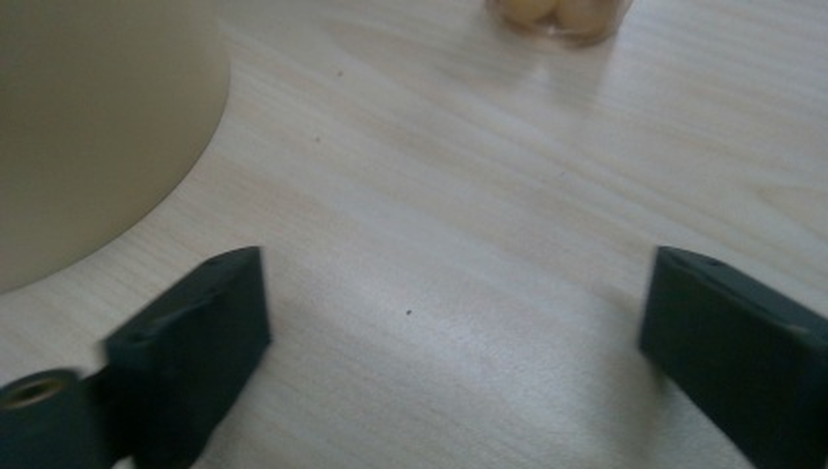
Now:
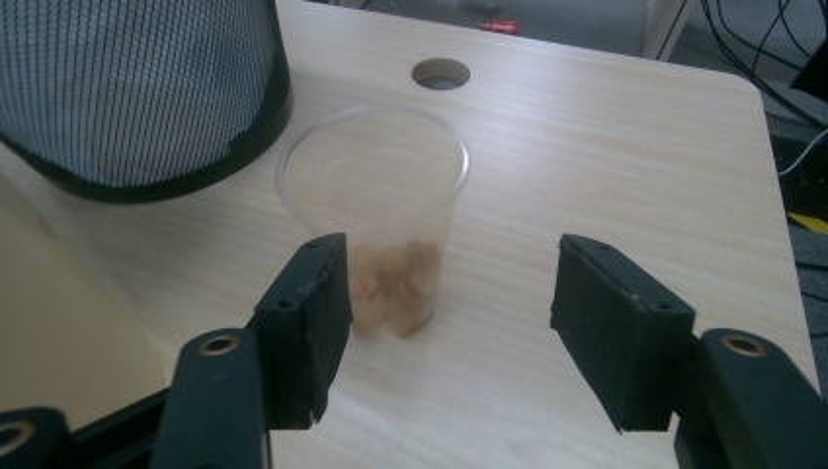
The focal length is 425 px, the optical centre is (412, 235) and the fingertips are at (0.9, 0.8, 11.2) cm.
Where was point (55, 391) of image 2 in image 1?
out of view
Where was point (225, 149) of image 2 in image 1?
out of view
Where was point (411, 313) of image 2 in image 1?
[597, 12]
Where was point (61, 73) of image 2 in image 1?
out of view
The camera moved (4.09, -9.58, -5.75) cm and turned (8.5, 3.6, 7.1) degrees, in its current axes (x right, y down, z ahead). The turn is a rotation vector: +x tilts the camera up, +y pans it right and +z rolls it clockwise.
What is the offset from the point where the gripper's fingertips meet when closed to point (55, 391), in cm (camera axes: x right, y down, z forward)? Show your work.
In image 1: out of view, so can't triangulate
Depth ≈ 13.8 cm
Right of the camera = (x - centre x) * depth / focal length = (55 - 412) * 13.8 / 425 = -11.6 cm
Down from the camera = (y - centre y) * depth / focal length = (391 - 235) * 13.8 / 425 = 5.1 cm
Offset = (right, down, depth) - fingertips = (-11.6, 5.1, 13.8) - (0.9, 0.8, 11.2) = (-12.5, 4.3, 2.6) cm
If I closed now, would that point be between the fingertips? no
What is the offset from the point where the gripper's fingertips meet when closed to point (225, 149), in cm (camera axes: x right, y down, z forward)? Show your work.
In image 1: out of view, so can't triangulate
Depth ≈ 27.3 cm
Right of the camera = (x - centre x) * depth / focal length = (225 - 412) * 27.3 / 425 = -12.0 cm
Down from the camera = (y - centre y) * depth / focal length = (149 - 235) * 27.3 / 425 = -5.5 cm
Offset = (right, down, depth) - fingertips = (-12.0, -5.5, 27.3) - (0.9, 0.8, 11.2) = (-12.9, -6.3, 16.1) cm
If I closed now, would that point be between the fingertips? no
